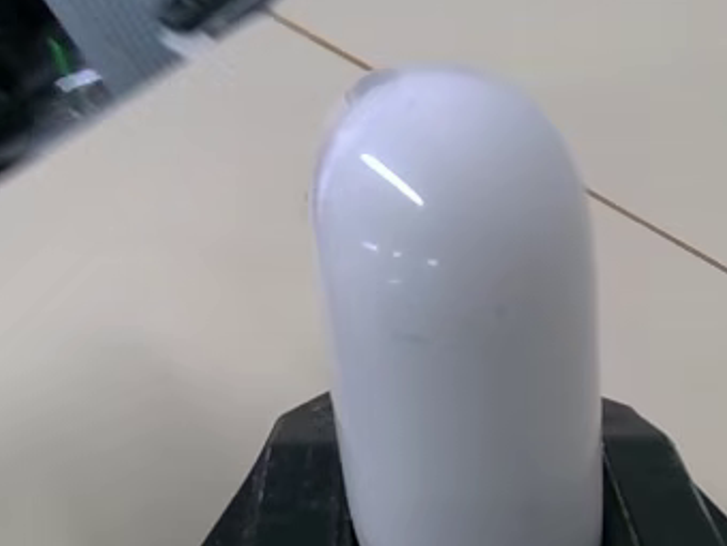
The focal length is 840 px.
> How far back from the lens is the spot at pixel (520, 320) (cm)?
The camera is 6.1 cm from the spot at pixel (520, 320).
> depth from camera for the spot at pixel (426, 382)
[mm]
Approximately 62 mm.
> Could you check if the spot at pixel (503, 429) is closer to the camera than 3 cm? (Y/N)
N
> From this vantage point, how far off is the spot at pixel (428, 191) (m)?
Its depth is about 0.061 m.
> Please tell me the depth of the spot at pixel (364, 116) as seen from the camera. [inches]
2.6 in.
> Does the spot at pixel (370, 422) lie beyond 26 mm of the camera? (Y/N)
Y
